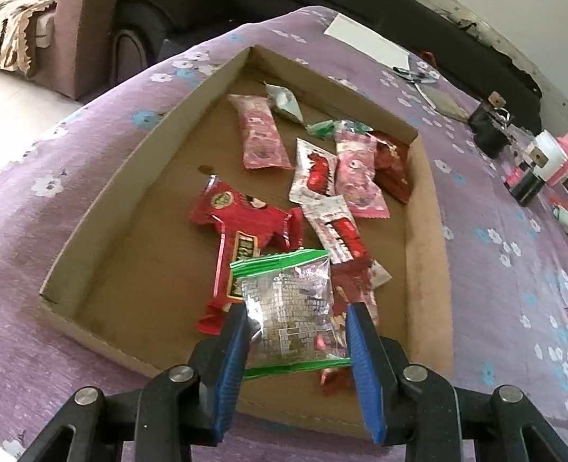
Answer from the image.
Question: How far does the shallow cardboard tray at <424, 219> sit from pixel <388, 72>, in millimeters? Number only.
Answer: 397

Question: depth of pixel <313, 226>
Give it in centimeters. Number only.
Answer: 21.3

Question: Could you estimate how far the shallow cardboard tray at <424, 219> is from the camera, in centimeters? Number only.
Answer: 25.2

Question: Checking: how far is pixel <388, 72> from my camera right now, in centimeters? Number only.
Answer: 52.4

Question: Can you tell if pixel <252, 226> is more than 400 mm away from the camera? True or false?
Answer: false

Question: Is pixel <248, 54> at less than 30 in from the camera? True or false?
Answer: true

